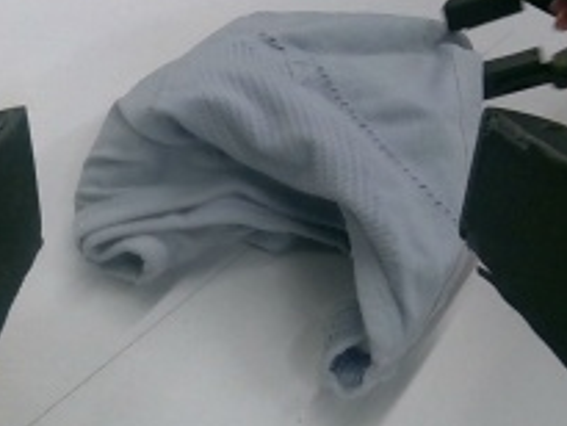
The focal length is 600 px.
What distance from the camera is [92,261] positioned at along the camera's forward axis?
0.925 ft

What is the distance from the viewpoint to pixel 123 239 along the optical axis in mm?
279

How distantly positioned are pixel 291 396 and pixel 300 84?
5.70 inches

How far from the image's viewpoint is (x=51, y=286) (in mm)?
275

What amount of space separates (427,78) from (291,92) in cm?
8.1

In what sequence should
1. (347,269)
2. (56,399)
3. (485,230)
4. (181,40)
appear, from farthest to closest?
(181,40) → (347,269) → (56,399) → (485,230)

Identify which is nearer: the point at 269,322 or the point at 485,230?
the point at 485,230

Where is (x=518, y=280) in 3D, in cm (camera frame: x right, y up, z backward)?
(3.8, -1.1, -10.5)

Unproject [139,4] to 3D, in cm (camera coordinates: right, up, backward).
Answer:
(-10.6, 15.4, -42.9)

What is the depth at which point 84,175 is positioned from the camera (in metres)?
0.296

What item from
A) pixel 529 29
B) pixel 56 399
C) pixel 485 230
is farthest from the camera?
pixel 529 29

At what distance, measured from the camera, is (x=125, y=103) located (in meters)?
0.293

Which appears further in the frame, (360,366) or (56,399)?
(360,366)

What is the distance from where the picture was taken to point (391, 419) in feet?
0.927

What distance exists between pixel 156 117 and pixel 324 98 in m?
0.081

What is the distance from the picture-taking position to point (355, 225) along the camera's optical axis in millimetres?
268

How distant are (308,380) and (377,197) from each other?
9.1 cm

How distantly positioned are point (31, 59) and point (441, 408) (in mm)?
309

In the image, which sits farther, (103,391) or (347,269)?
(347,269)

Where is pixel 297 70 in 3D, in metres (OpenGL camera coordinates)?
(0.006, 0.069, -0.292)

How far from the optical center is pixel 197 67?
0.291 metres

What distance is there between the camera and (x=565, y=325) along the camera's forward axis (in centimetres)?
9.5

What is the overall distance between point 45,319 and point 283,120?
0.463 ft
